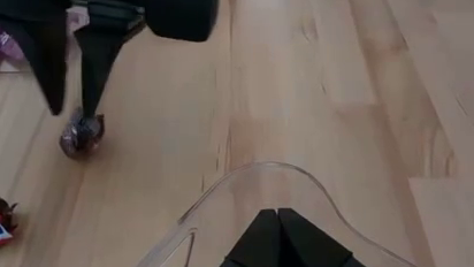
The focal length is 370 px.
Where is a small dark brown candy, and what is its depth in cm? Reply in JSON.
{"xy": [82, 135], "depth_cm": 28.3}
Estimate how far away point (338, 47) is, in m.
0.38
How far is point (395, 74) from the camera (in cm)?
36.0
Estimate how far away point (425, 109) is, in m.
0.33
